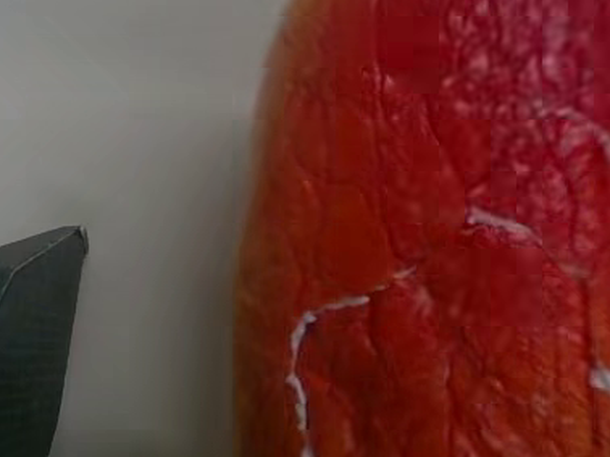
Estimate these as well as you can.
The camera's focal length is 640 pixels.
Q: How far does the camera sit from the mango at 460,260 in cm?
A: 6.2 cm
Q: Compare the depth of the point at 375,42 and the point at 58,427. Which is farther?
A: the point at 58,427
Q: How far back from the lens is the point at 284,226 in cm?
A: 6.5 cm
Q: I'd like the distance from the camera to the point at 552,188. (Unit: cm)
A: 6.4 cm
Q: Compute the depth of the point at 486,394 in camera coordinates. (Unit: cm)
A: 6.0 cm
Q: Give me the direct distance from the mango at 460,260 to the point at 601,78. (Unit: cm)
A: 2.5 cm
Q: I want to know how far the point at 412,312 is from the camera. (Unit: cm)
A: 6.1 cm
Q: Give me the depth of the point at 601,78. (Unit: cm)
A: 6.7 cm
